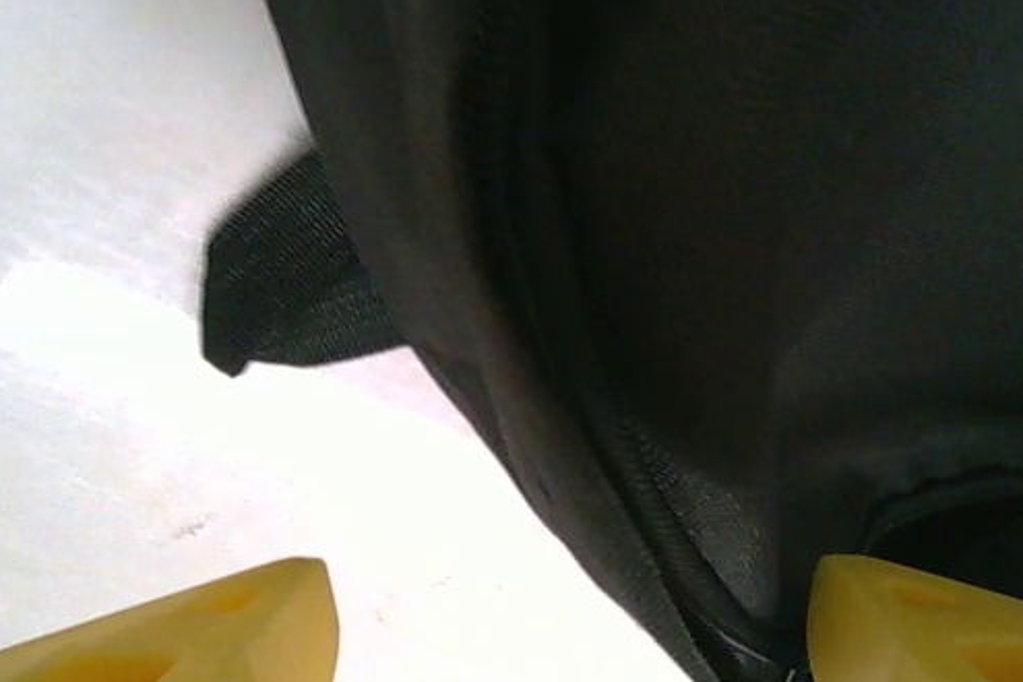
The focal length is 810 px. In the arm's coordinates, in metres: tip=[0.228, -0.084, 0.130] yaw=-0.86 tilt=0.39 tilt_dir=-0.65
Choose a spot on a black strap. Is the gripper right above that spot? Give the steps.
Black strap: at (290, 267)
Going straight down, the gripper lands at: (406, 300)
Gap right in the image ≈ -0.023 m
Gap up in the image ≈ 0.005 m
Image right, in the arm's axes = (cos(yaw), sin(yaw)) = (cos(-0.86), sin(-0.86)) = (0.652, -0.758)
Image up, in the arm's axes = (-sin(yaw), cos(yaw)) = (0.758, 0.652)
Move = gap right × image right + gap up × image up = -0.023 × (0.652, -0.758) + 0.005 × (0.758, 0.652) = (-0.011, 0.021) m
New position = tip + move = (0.228, -0.084) + (-0.011, 0.021) = (0.217, -0.063) m
Distance to move = √((-0.011)² + 0.021²) = 0.024 m
Lined up (within 0.02 m)? 0.024 ≥ 0.02, so no
